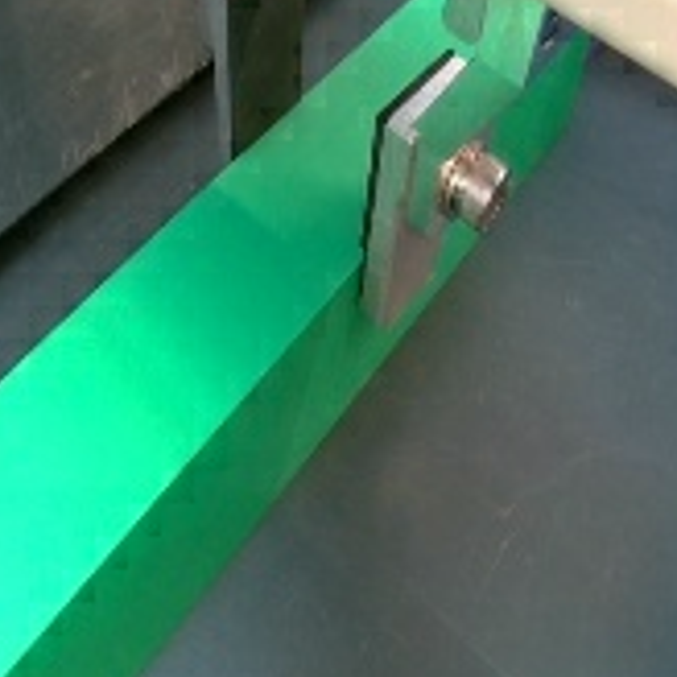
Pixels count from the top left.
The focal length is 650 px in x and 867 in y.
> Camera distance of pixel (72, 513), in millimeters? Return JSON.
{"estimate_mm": 100}
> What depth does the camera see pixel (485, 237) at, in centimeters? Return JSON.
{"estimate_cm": 18.8}
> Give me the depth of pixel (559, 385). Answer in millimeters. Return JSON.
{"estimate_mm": 164}
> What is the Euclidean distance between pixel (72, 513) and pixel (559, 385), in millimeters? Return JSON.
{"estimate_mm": 116}
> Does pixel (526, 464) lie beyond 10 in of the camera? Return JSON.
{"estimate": false}
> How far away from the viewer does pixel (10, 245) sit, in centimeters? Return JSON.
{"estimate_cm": 18.5}
